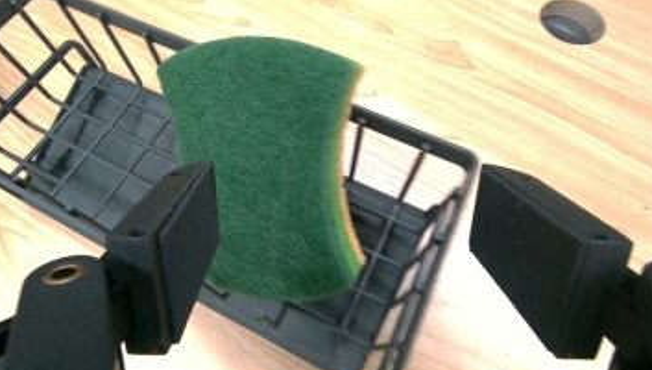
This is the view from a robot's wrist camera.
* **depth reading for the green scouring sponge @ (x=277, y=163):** 14.3 cm
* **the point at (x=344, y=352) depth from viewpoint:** 19.8 cm
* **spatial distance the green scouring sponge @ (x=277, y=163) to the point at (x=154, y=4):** 25.5 cm
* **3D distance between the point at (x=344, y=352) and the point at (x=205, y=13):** 27.0 cm
